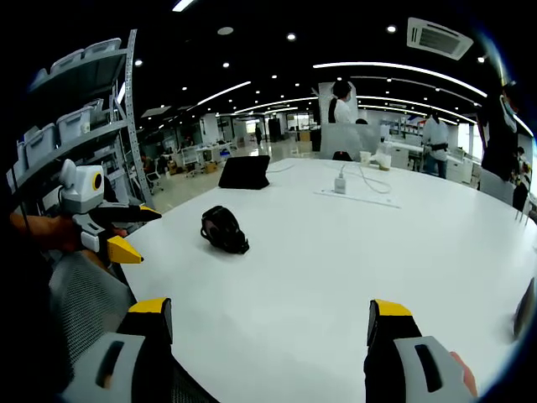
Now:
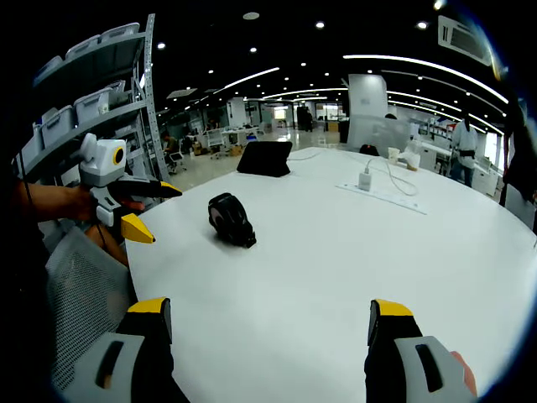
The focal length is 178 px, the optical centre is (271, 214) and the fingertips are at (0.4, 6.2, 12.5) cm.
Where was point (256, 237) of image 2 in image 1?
[249, 244]
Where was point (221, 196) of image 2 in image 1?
[214, 208]
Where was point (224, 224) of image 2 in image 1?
[219, 234]
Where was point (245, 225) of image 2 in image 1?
[238, 233]
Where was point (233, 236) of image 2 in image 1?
[228, 244]
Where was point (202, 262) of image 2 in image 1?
[199, 273]
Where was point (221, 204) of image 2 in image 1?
[215, 216]
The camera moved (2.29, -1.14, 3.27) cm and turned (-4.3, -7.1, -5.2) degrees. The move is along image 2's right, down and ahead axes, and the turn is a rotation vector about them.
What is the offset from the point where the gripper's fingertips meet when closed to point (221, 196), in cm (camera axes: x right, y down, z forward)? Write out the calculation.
Same point in image 1: (214, 208)
Lens distortion: too large to triangulate
Depth by eye: about 33.2 cm
Right of the camera: about -9.5 cm
Down from the camera: about -3.5 cm
From the fingertips = (right, down, depth) - fingertips = (-9.5, -3.5, 33.2) - (0.4, 6.2, 12.5) = (-9.9, -9.7, 20.7) cm
Between the fingers? no
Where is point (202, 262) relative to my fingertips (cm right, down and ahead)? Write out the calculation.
Same point in image 1: (199, 273)
Lens distortion: small
Corrected for the turn = (199, 273) rotated by (4.3, 7.1, 5.2) degrees = (221, 251)
Shift in x = 221 - 202 = 19 px
Pixels from centre = 221 - 271 = -50 px
Depth = (focal length * move right - pixels from centre * move ahead) / shift = (178 * 2.29 - (-50) * 3.27) / 19 = (407.62 - (-163.5)) / 19 = 571.12 / 19 = 30.1 cm
Right of the camera: about -12.6 cm
Down from the camera: about 8.8 cm
From the fingertips = (right, down, depth) - fingertips = (-12.6, 8.8, 30.1) - (0.4, 6.2, 12.5) = (-13.0, 2.6, 17.6) cm
Between the fingers? no
